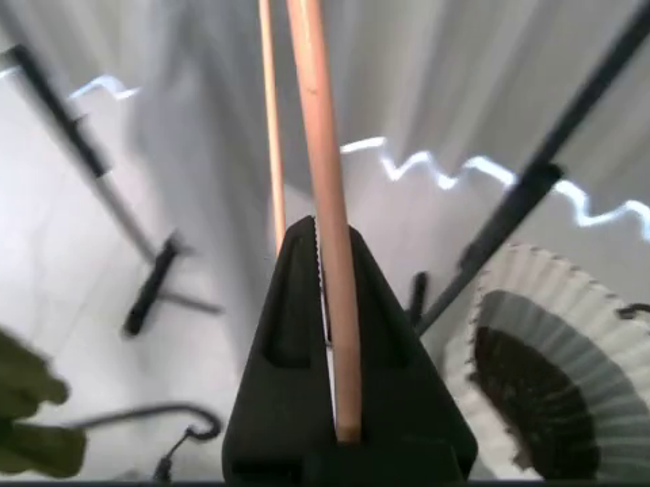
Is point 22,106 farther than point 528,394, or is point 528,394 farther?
point 22,106

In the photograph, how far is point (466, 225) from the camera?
135.6cm

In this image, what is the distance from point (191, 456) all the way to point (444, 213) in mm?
979

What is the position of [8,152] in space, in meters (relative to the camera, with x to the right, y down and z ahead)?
(-1.098, -0.319, 1.407)

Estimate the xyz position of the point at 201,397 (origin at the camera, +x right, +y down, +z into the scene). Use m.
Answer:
(-0.316, 0.391, 1.085)

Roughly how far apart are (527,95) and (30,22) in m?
1.489

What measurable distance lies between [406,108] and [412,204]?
11.39 inches

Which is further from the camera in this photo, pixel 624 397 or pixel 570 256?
pixel 570 256

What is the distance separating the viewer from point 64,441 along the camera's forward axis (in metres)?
0.478

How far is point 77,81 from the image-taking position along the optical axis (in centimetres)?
150.0

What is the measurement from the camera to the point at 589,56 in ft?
3.320

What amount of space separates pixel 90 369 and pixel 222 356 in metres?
0.353

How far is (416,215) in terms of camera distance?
1.361 m

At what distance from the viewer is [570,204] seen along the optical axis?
4.645 feet

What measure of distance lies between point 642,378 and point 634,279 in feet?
1.976

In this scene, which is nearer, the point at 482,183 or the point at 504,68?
the point at 504,68

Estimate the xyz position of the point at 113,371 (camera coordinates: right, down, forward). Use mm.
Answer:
(-558, 337, 1098)

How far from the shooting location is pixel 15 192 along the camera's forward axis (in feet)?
4.381

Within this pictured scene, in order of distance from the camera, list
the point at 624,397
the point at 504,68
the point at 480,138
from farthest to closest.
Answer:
the point at 480,138 → the point at 504,68 → the point at 624,397

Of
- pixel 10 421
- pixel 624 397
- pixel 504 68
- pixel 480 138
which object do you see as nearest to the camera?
pixel 10 421

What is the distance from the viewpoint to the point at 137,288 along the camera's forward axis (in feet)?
3.977

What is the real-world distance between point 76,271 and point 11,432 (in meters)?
0.907

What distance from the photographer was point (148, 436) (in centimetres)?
103.0
